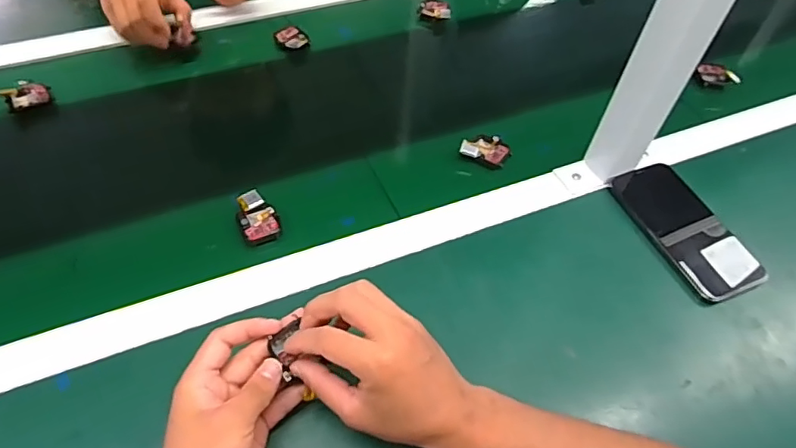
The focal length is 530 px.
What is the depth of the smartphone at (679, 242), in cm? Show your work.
Opposite edges: (632, 171), (742, 293)
True size across the view ≈ 16.6 cm
Apparent size = √((742 − 632)² + (293 − 171)²) = 164 px
Distance from the camera = focal length × true size / apparent size = 530 × 16.6 / 164 = 53.6 cm
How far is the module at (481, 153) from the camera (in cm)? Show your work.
Opposite edges: (463, 139), (508, 157)
True size across the view ≈ 5.5 cm
Apparent size = √((508 − 463)² + (157 − 139)²) = 48 px
Distance from the camera = focal length × true size / apparent size = 530 × 5.5 / 48 = 60.7 cm
